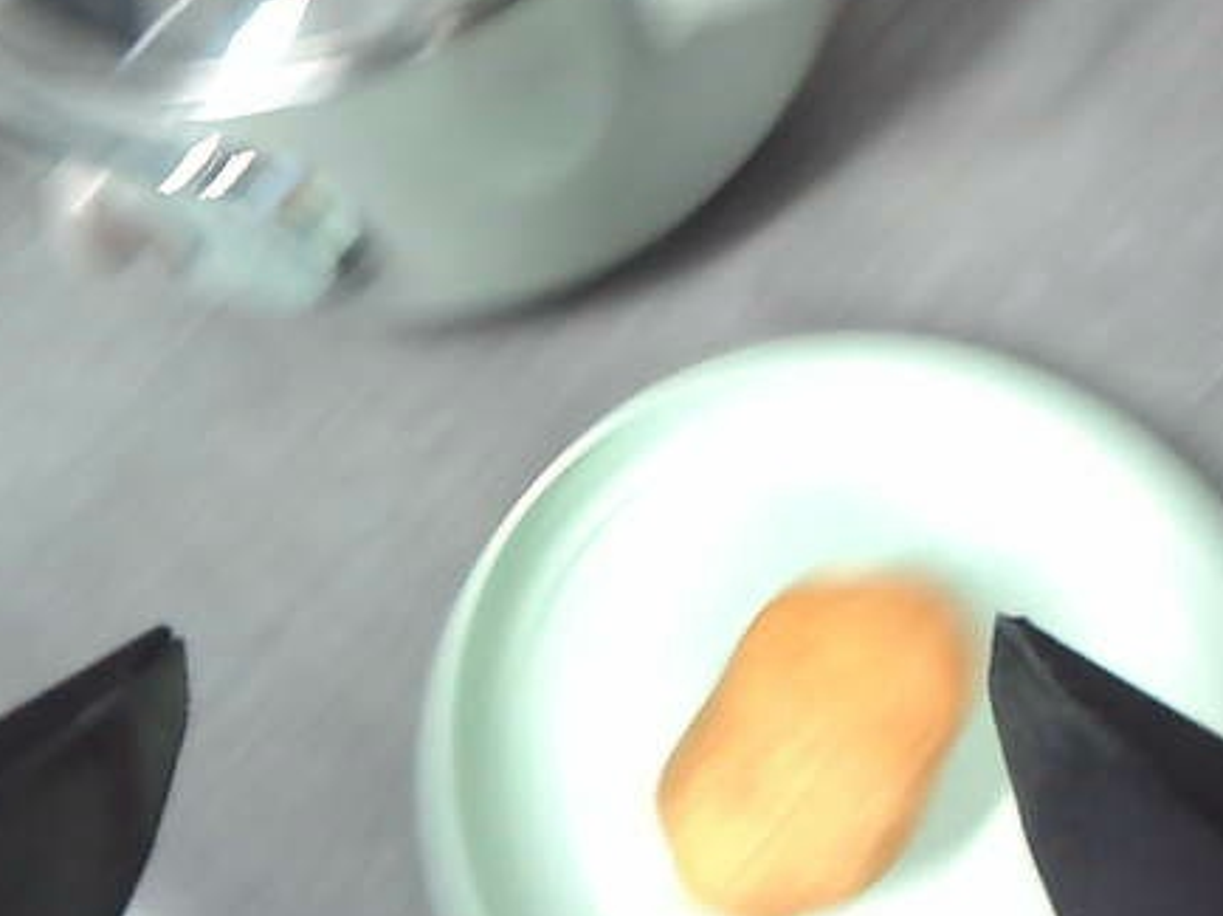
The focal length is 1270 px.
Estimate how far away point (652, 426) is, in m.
0.341
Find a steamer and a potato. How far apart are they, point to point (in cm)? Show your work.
Steamer: pixel (514, 111), depth: about 28.8 cm
Potato: pixel (818, 745), depth: about 26.6 cm
Difference in the image plane: about 15.1 cm
Depth difference = 28.8 - 26.6 = 2.2 cm
Total distance = sqrt(difference in the image plane^2 + depth difference^2) = sqrt(15.1^2 + 2.2^2) = 15.3 cm
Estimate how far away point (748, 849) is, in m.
0.268
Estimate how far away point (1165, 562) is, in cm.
30.1
